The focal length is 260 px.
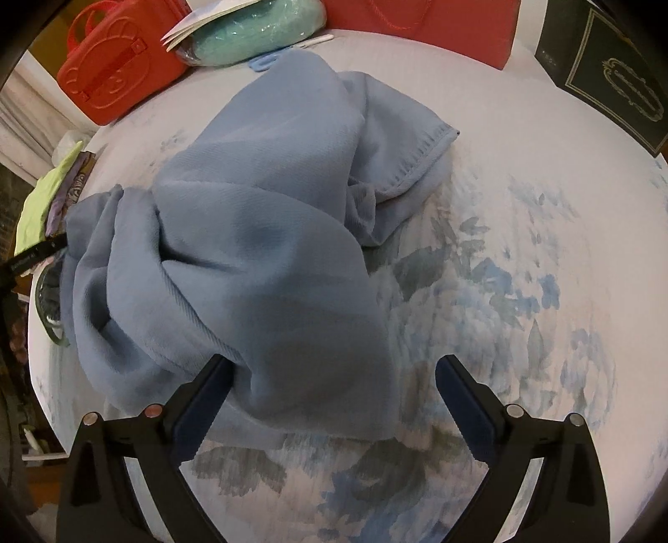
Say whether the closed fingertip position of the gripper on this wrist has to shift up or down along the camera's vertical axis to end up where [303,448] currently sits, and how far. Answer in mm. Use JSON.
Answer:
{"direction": "down", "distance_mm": 66}

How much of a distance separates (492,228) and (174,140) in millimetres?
376

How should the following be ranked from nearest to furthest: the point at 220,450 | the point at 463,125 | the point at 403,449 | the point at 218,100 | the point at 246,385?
the point at 246,385 → the point at 403,449 → the point at 220,450 → the point at 463,125 → the point at 218,100

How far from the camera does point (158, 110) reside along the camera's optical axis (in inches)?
12.39

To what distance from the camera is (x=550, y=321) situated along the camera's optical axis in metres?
0.123

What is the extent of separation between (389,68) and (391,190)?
200mm

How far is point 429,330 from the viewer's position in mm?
138

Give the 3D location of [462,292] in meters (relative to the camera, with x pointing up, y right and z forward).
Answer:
(-0.006, 0.078, 0.140)

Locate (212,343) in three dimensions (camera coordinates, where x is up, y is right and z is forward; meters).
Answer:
(-0.025, -0.049, 0.096)

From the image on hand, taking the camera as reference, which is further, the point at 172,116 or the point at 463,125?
the point at 172,116

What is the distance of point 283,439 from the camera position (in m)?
0.137

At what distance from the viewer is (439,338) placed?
13.6 centimetres

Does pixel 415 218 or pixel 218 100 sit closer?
pixel 415 218

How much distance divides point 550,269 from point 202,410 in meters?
0.217

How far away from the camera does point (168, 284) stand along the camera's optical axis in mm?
96

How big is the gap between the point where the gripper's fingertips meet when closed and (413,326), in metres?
0.049

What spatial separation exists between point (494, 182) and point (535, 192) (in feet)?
0.131

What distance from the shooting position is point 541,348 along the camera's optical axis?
11.9cm

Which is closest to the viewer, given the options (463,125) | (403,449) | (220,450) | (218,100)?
(403,449)

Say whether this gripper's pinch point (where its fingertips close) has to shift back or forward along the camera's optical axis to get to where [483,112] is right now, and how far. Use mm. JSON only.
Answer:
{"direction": "forward", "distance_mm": 45}

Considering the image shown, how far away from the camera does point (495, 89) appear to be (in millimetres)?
179

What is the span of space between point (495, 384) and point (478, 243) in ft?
0.299

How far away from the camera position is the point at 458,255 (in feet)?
0.492

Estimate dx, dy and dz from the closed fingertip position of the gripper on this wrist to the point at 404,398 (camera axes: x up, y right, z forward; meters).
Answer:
(-0.029, 0.040, 0.002)

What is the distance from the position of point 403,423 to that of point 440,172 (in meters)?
0.164

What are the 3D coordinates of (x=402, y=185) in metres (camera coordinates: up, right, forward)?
(0.059, 0.043, 0.146)

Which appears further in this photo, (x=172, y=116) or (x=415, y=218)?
(x=172, y=116)
